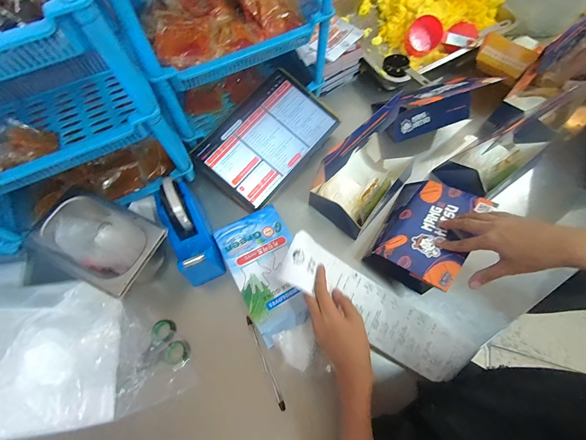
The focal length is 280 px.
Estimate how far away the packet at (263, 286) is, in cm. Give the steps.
Opposite edges: (243, 217), (295, 326)
True size ~ 19.3 cm
Size in pixels = sqrt((295 - 243)**2 + (326 - 217)**2) = 121 px
Distance = focal length * true size / size in pixels = 280 * 19.3 / 121 = 44.7 cm
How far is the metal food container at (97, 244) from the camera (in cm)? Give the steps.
Opposite edges: (37, 221), (140, 274)
True size ~ 18.1 cm
Size in pixels = sqrt((140 - 37)**2 + (274 - 221)**2) = 116 px
Distance = focal length * true size / size in pixels = 280 * 18.1 / 116 = 43.7 cm
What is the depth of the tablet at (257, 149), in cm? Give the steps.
Opposite edges: (312, 93), (221, 190)
True size ~ 25.1 cm
Size in pixels = sqrt((312 - 221)**2 + (190 - 93)**2) = 133 px
Distance = focal length * true size / size in pixels = 280 * 25.1 / 133 = 52.8 cm
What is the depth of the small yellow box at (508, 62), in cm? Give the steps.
Opposite edges: (483, 39), (536, 59)
True size ~ 11.2 cm
Size in pixels = sqrt((536 - 483)**2 + (59 - 39)**2) = 57 px
Distance = focal length * true size / size in pixels = 280 * 11.2 / 57 = 55.0 cm
